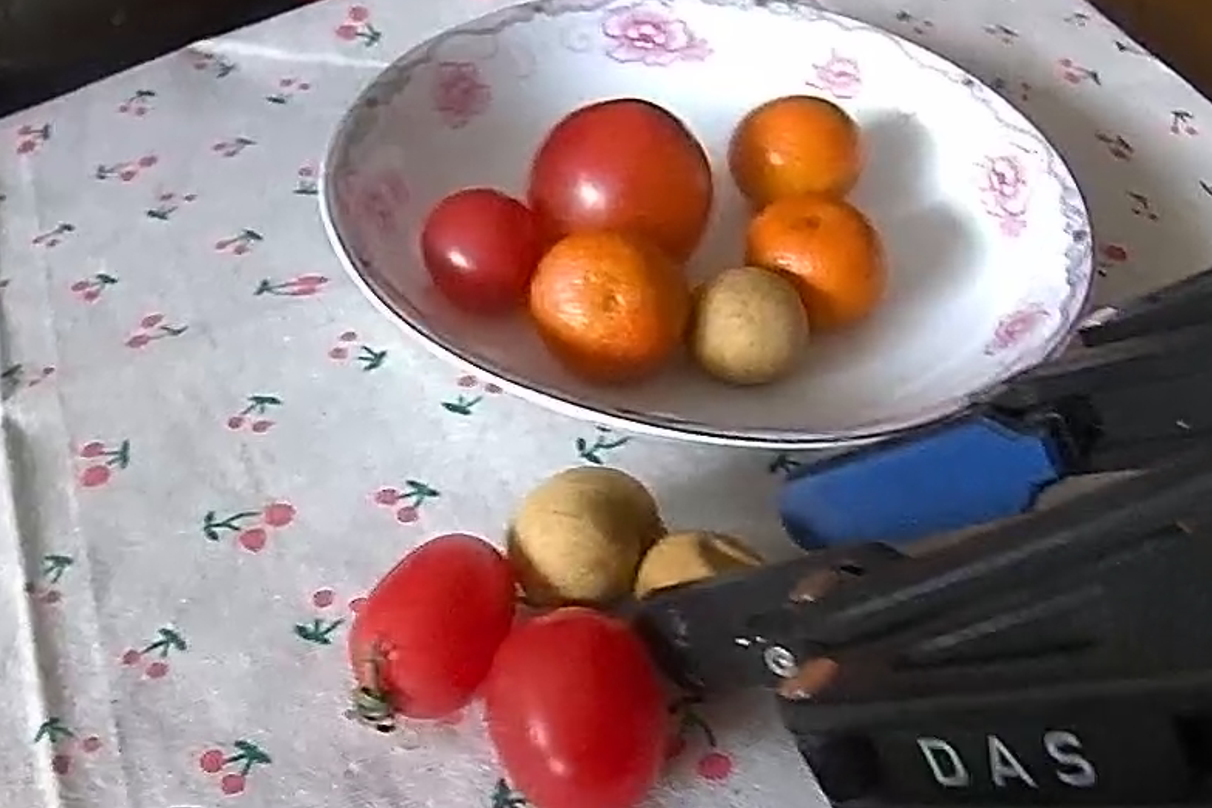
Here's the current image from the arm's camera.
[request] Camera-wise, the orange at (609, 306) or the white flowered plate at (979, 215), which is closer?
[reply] The orange.
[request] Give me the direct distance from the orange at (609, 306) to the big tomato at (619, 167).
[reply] 3.8 centimeters
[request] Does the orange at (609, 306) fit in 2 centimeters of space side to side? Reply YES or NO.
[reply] NO.
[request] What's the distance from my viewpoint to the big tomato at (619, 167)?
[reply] Somewhere near 23.8 centimeters.
